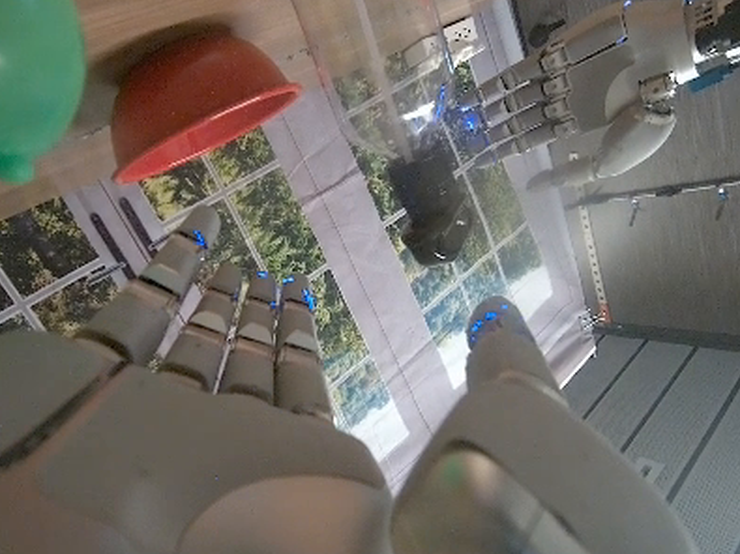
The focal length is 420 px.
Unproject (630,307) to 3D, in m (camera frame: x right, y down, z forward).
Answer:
(1.271, 0.150, 2.271)

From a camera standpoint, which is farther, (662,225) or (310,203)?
(662,225)

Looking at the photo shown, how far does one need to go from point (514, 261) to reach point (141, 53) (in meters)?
0.964

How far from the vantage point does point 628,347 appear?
227.4cm

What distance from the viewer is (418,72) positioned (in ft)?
0.654

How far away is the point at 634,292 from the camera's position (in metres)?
2.217

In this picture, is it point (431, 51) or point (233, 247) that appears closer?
point (431, 51)

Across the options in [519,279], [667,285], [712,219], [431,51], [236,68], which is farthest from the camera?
[667,285]

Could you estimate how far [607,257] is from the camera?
221.7 centimetres

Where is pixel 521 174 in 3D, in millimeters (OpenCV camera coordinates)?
(361, -228, 1097)

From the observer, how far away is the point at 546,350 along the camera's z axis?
115.0 cm

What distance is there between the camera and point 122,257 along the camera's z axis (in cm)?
59.8

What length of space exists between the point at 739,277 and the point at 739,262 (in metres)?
0.064

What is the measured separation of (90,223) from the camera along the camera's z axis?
57.3 cm

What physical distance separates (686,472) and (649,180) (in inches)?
41.55

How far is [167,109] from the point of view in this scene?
25.1 cm

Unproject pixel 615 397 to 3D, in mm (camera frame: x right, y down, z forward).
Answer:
(1081, 507, 2022)

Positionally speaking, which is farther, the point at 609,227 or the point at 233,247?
the point at 609,227

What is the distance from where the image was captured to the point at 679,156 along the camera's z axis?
180.5 cm

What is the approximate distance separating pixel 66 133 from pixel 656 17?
0.500m

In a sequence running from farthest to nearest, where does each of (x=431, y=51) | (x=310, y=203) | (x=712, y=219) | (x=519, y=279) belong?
(x=712, y=219), (x=519, y=279), (x=310, y=203), (x=431, y=51)

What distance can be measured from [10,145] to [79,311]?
0.614m

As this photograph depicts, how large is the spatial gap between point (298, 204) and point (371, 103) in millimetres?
582
